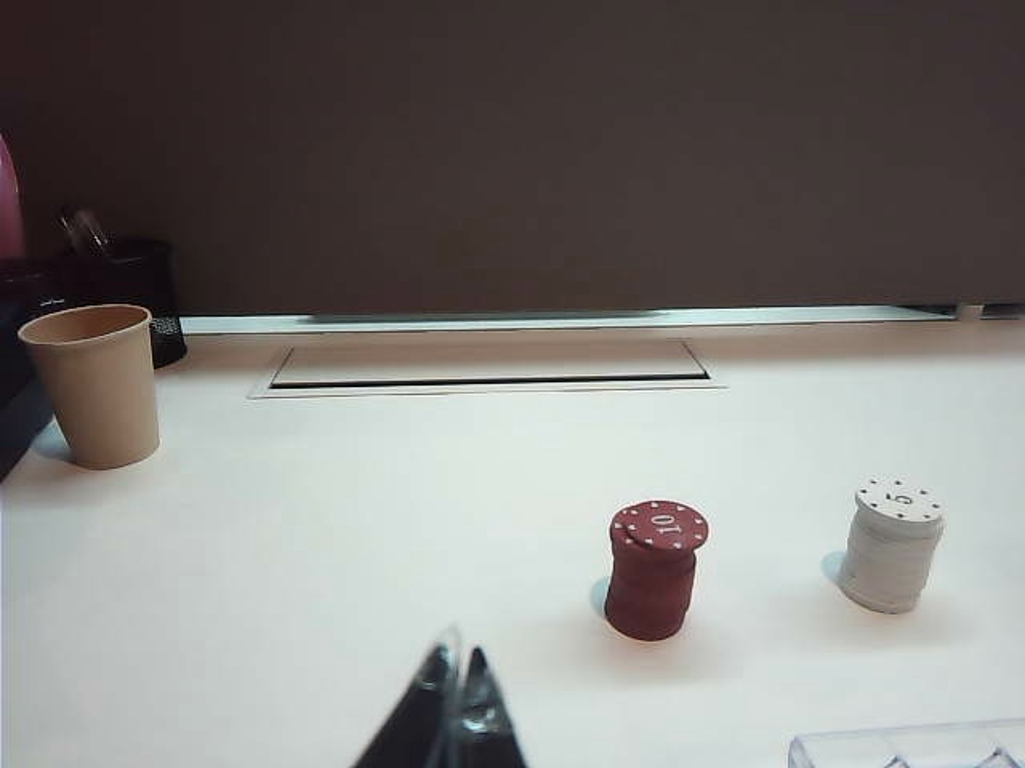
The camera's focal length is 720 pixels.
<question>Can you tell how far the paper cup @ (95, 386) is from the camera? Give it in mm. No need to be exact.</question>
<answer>460</answer>
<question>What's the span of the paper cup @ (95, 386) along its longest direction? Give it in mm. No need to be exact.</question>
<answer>113</answer>
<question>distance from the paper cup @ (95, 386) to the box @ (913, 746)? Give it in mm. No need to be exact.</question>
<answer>480</answer>
